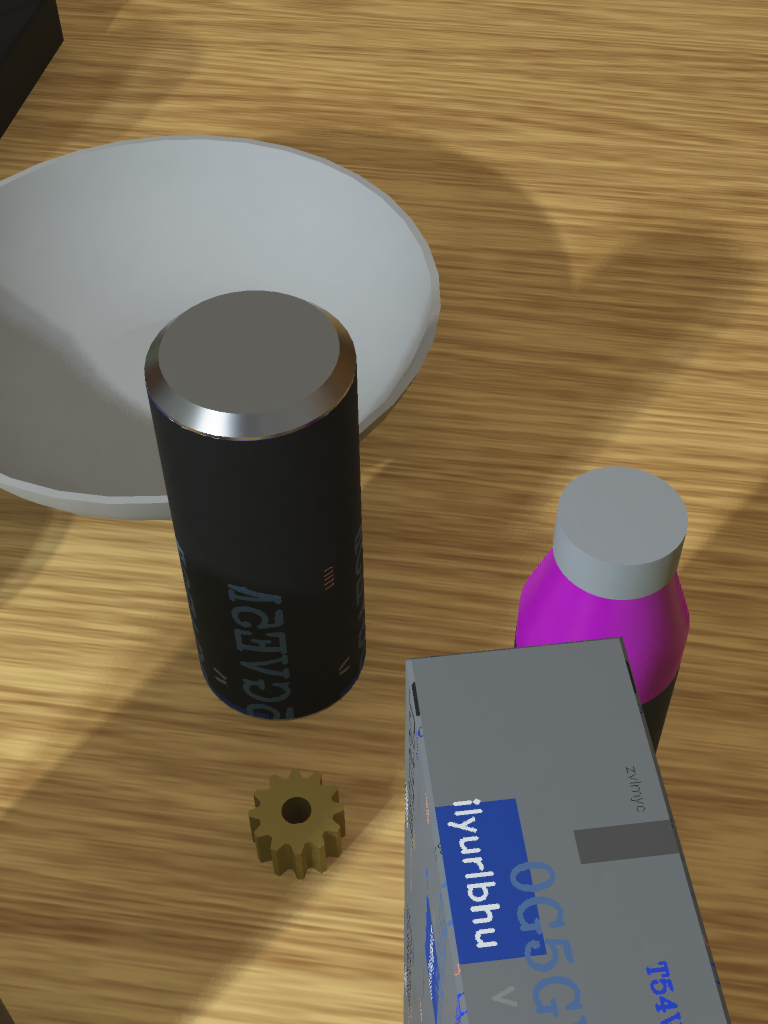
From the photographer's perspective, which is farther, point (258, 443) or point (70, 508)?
point (70, 508)

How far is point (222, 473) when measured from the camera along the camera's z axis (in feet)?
1.101

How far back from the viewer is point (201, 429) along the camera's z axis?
326 mm

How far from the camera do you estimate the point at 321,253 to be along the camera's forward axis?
538 millimetres

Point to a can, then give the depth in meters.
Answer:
(265, 496), 0.341 meters

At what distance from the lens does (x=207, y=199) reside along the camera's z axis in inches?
21.69

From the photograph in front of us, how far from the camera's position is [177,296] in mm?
549

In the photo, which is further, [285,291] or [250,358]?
[285,291]

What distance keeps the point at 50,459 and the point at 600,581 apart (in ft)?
0.806

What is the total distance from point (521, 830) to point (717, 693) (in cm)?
25.2

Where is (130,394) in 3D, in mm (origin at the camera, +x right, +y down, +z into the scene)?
(-95, -44, 515)

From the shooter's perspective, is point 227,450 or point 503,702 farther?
point 227,450

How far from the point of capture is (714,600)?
1.491 feet

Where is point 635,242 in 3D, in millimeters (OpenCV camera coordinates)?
(106, -114, 577)

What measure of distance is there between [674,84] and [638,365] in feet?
0.654

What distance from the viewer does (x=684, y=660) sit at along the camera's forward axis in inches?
17.28

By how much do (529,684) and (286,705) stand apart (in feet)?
0.697

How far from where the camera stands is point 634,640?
12.78 inches
